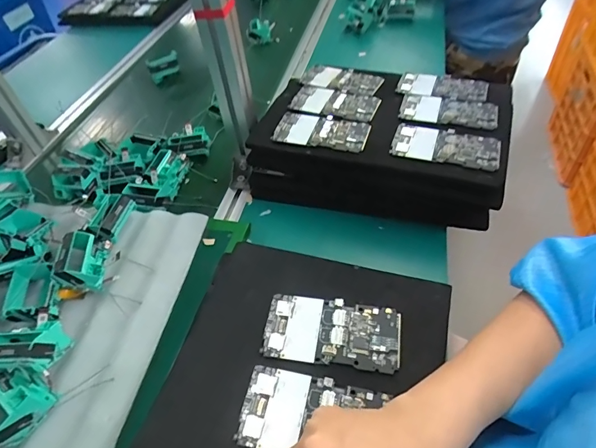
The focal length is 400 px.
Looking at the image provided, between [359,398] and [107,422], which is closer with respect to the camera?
[359,398]

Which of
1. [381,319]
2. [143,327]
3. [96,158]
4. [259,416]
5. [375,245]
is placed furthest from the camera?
[96,158]

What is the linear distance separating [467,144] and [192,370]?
0.412 m

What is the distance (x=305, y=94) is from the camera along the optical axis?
1.989ft

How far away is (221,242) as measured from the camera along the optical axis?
0.549 metres

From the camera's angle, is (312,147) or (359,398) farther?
(312,147)

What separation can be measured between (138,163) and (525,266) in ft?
1.858

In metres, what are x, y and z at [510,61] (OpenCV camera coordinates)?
(0.580, -0.442, 1.089)

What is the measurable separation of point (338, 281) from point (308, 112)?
0.902 feet

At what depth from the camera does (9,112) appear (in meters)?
0.657

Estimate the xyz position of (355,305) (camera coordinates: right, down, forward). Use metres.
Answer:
(0.058, 0.082, 0.405)

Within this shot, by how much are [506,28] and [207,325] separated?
1004 mm

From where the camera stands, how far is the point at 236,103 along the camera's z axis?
549 mm

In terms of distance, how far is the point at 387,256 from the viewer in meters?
0.575

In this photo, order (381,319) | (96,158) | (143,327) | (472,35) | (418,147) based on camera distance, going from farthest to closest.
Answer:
(472,35)
(96,158)
(418,147)
(143,327)
(381,319)

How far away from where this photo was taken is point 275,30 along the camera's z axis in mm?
910

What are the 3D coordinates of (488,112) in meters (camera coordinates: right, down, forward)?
(0.257, -0.150, 0.538)

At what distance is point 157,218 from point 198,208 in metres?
0.064

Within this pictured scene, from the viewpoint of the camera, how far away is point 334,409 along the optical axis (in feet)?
0.974

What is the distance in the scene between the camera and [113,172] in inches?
24.33

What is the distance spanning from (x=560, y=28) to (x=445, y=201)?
131.1 cm

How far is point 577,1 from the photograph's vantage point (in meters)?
1.305

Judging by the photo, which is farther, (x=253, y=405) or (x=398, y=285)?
(x=398, y=285)
